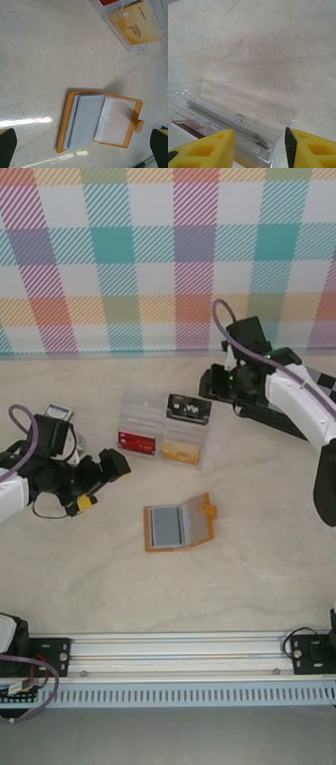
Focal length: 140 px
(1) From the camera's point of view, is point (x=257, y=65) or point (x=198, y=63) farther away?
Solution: Point (x=198, y=63)
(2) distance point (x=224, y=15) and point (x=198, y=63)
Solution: ~0.114m
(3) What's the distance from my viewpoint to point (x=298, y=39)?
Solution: ~0.206m
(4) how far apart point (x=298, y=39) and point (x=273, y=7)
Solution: ~0.072m
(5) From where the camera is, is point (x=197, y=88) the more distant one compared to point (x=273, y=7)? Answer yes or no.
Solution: Yes
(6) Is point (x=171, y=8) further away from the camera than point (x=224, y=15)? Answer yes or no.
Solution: Yes
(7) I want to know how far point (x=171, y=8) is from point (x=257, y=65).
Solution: ~0.285m
